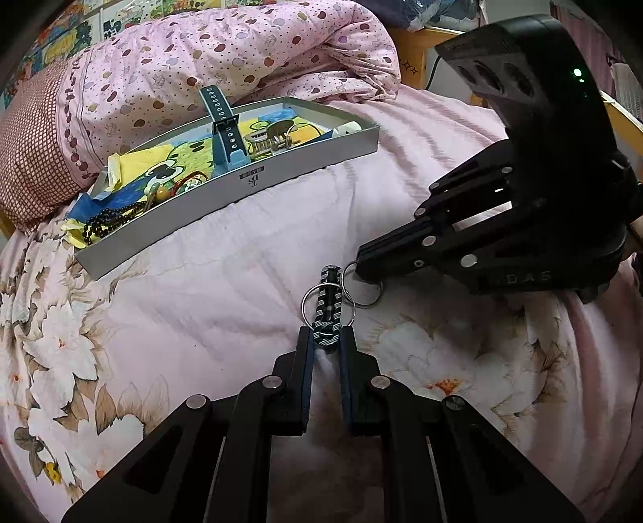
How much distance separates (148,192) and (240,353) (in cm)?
19.9

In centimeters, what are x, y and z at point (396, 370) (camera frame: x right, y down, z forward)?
(3.6, 4.9, 11.1)

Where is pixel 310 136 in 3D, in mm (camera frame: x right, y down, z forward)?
(-17, -184, 302)

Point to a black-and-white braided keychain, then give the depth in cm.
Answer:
(330, 308), 13.1 cm

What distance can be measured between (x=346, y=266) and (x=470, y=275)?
0.08 metres

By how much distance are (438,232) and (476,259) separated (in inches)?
1.47

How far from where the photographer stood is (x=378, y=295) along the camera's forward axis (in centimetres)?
14.0

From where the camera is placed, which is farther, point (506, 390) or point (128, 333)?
point (128, 333)

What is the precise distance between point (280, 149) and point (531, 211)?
0.787ft

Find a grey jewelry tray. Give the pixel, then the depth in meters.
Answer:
(281, 177), 0.220 meters

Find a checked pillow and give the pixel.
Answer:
(28, 153)

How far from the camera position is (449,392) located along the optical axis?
0.324ft

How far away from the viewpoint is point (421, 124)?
0.30 metres

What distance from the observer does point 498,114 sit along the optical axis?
0.301ft

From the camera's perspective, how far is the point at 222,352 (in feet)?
0.38

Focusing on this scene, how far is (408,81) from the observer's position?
469 mm

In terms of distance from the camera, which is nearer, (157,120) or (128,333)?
(128,333)

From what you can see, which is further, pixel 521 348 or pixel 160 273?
pixel 160 273

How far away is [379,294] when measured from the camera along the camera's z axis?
14.1 cm

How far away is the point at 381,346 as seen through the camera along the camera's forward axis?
0.12 meters

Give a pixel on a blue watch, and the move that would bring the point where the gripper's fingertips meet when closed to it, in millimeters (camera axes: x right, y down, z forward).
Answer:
(225, 129), offset (-83, -155, 43)

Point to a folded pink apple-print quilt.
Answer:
(225, 52)
